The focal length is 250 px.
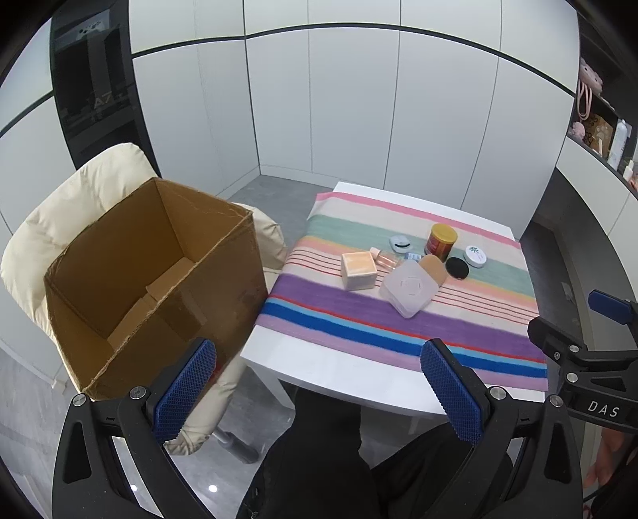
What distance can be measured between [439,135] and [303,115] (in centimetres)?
76.6

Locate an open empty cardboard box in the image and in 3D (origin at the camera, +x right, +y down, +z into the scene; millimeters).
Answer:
(156, 279), at (-366, 22, 469)

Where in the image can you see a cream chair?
(60,211)

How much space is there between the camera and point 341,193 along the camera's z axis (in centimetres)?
63.6

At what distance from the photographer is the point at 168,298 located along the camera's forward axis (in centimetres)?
20.9

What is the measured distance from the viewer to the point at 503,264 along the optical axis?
1.513ft

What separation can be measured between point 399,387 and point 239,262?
0.926ft

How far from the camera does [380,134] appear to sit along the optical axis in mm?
1122

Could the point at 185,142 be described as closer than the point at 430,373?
No

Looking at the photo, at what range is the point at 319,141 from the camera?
4.298 feet

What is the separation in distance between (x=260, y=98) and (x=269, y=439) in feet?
5.637

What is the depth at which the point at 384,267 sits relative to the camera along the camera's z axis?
456 millimetres

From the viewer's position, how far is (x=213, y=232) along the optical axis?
0.383 metres

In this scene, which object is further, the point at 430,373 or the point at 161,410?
the point at 430,373

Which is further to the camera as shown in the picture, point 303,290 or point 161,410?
point 303,290

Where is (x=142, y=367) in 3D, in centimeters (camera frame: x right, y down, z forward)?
(-18.7, 10.4, 19.6)

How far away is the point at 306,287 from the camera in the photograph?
0.427 meters

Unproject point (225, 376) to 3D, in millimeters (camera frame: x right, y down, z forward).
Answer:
(-159, 184, 375)

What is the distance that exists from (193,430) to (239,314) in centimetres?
21.9
